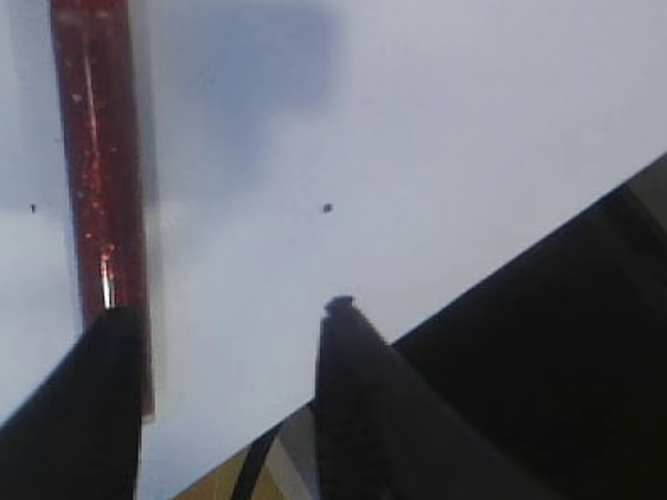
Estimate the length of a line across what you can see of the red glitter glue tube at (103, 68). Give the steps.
True size ~ 1.3 cm
Edges: (58, 72), (132, 66)
Apparent size = sqrt((132 - 58)**2 + (72 - 66)**2) = 74 px
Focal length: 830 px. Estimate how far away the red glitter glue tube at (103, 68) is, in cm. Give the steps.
Depth = focal length * true size / apparent size = 830 * 1.3 / 74 = 14.6 cm
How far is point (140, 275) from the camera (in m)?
0.166
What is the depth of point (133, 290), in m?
0.164
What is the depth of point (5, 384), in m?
0.185
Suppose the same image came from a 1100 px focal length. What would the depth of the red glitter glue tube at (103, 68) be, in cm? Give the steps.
Depth = focal length * true size / apparent size = 1100 * 1.3 / 74 = 19.3 cm
